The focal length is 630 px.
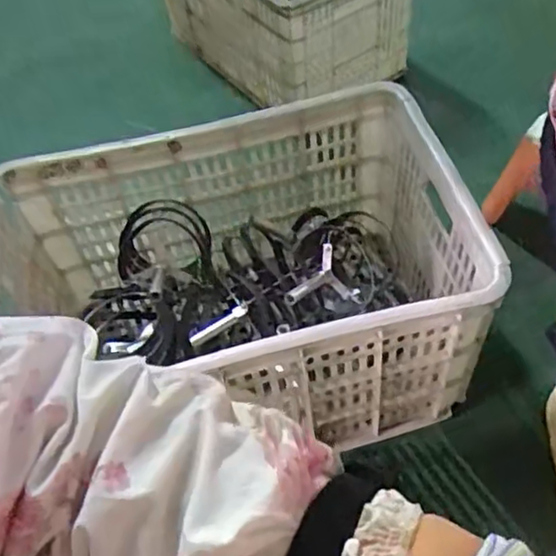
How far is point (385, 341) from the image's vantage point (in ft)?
2.105

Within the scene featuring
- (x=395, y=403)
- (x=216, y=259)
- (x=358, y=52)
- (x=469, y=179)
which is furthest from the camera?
(x=469, y=179)

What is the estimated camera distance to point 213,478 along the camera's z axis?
266 mm

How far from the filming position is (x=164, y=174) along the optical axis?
2.647 ft

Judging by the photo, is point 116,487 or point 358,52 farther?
point 358,52

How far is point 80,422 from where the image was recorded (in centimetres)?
27.7

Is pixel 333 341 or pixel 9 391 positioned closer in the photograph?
pixel 9 391

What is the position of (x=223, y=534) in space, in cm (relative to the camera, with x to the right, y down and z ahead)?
(-2.0, 9.5, 24.0)

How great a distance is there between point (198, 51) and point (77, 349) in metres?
1.260

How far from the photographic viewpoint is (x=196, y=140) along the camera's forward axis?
2.518ft

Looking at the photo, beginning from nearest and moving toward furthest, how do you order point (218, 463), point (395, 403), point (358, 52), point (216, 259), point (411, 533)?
1. point (411, 533)
2. point (218, 463)
3. point (395, 403)
4. point (216, 259)
5. point (358, 52)

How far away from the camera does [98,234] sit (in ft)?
2.888

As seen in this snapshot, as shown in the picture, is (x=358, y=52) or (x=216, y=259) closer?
(x=216, y=259)

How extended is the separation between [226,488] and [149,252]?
26.18 inches

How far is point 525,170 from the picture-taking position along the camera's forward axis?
0.917 metres

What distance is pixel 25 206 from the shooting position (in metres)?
0.813

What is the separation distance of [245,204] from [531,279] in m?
0.480

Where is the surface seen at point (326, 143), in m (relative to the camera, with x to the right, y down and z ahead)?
(0.064, -0.178, 0.830)

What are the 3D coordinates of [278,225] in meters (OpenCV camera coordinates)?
(0.002, -0.076, 0.919)

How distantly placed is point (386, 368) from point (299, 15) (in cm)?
59.2

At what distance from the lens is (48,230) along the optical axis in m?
0.851

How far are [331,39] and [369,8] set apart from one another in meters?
0.087

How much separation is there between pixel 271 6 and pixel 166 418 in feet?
2.744
